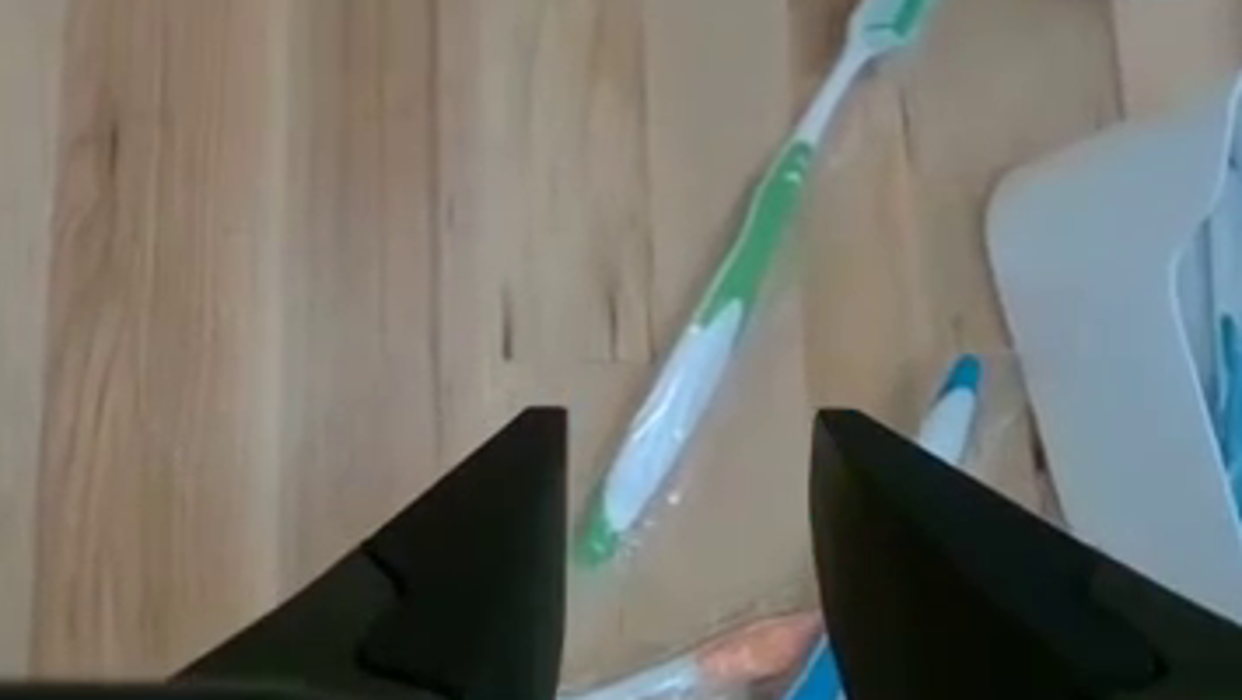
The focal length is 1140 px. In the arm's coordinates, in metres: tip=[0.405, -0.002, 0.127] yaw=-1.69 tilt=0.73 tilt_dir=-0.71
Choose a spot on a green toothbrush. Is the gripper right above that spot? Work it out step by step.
Green toothbrush: pixel (743, 264)
Where the gripper would land: (329, 488)
Gap right in the image ~ 0.100 m
Gap up in the image ~ 0.056 m
Image right, in the arm's axes = (cos(yaw), sin(yaw)) = (cos(-1.69), sin(-1.69)) = (-0.119, -0.993)
Image up, in the arm's axes = (-sin(yaw), cos(yaw)) = (0.993, -0.119)
Move = gap right * image right + gap up * image up = 0.100 * (-0.119, -0.993) + 0.056 * (0.993, -0.119) = (0.044, -0.106) m
Goal = tip + move = (0.405, -0.002) + (0.044, -0.106) = (0.449, -0.108) m
Distance to move = sqrt(0.044**2 + (-0.106)**2) = 0.115 m
Lined up (within 0.02 m)? 0.115 >= 0.02, so no
